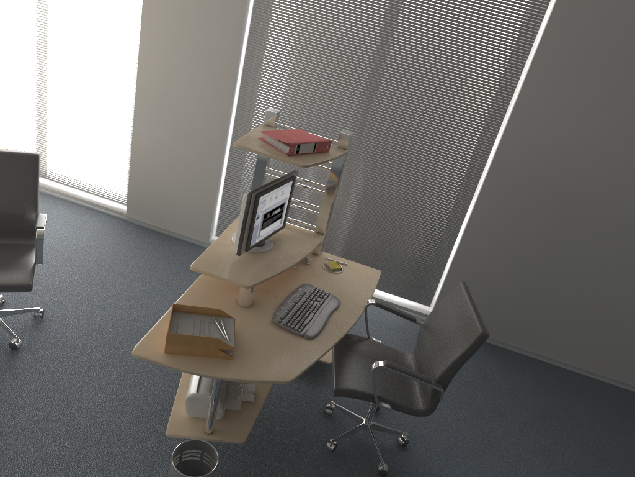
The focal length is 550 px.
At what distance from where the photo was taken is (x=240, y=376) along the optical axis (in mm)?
2470

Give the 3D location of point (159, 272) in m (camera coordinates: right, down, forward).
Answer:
(-1.24, 0.27, 4.32)

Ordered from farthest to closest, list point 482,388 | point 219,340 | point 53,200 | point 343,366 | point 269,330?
point 53,200 > point 482,388 > point 343,366 > point 269,330 > point 219,340

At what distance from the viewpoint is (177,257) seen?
4563 millimetres

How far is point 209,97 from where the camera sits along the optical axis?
4.26m

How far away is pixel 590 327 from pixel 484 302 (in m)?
0.82

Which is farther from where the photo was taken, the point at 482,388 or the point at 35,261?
the point at 482,388

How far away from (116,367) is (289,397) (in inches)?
42.1

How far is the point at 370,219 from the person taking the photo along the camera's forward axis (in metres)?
4.43

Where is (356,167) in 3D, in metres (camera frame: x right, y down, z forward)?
(0.31, -0.55, 4.28)

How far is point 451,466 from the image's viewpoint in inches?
128

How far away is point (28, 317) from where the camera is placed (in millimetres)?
3542

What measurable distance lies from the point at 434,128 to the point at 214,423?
256 centimetres

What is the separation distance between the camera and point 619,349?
4.30m

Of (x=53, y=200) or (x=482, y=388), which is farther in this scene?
(x=53, y=200)

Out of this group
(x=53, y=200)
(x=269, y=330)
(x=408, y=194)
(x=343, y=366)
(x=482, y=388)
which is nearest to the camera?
(x=269, y=330)

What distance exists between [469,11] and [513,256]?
1801 mm

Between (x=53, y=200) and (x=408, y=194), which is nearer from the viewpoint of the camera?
(x=408, y=194)

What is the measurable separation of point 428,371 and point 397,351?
0.38m

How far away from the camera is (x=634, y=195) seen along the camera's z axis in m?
3.81

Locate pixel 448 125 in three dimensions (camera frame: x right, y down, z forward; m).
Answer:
(0.95, -0.82, 3.99)

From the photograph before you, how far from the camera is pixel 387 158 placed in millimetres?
4192

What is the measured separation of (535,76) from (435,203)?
1.14m
